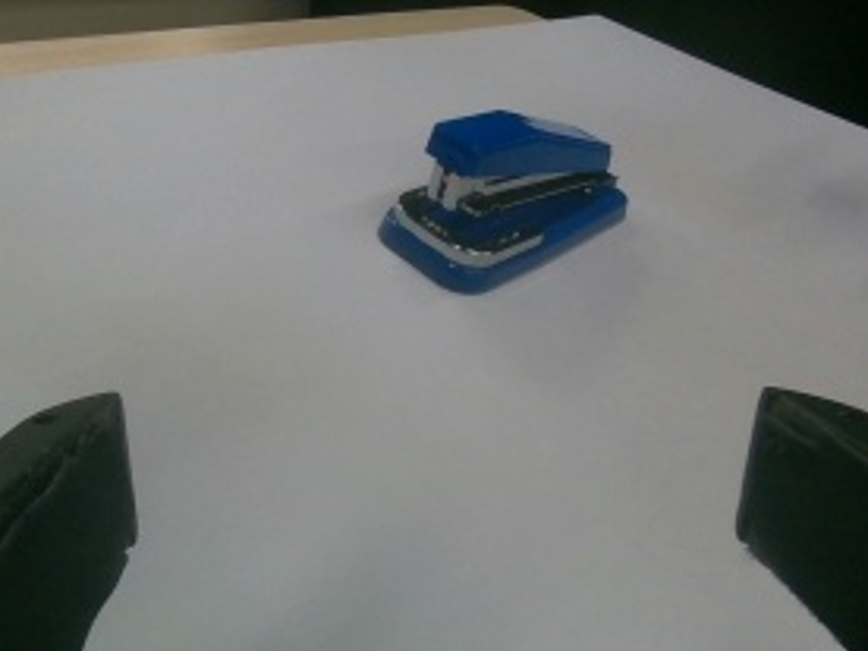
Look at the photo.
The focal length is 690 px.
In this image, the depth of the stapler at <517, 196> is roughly 289 mm.
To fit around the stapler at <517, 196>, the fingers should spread 68 mm.
